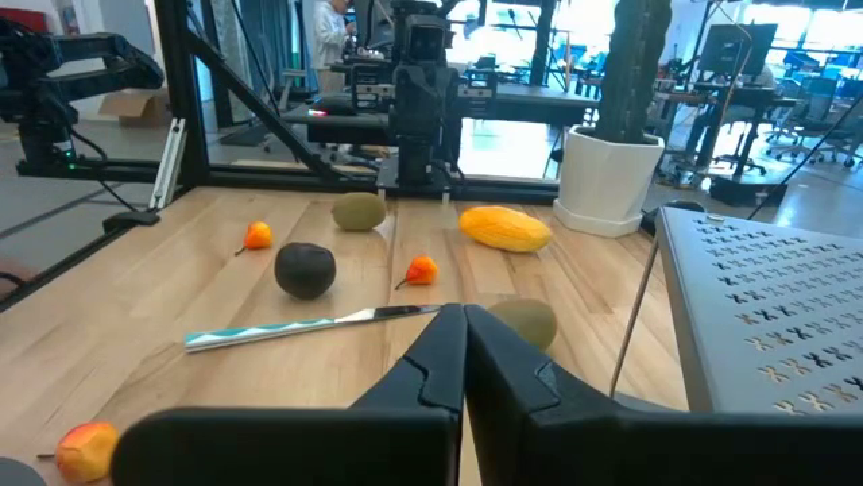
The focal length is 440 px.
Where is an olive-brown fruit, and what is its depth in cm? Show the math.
Location: (358, 208)
Opposite edges: (332, 211), (384, 211)
Size in the image = 384 - 332 = 52 px
Physical size ≈ 7.0 cm
Depth = focal length * physical size / size in the image = 440 * 7.0 / 52 = 59.2 cm
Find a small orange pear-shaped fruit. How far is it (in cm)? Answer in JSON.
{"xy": [421, 274], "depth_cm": 46.7}
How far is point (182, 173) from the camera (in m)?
0.702
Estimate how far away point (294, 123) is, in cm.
106.1
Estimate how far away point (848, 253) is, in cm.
22.8
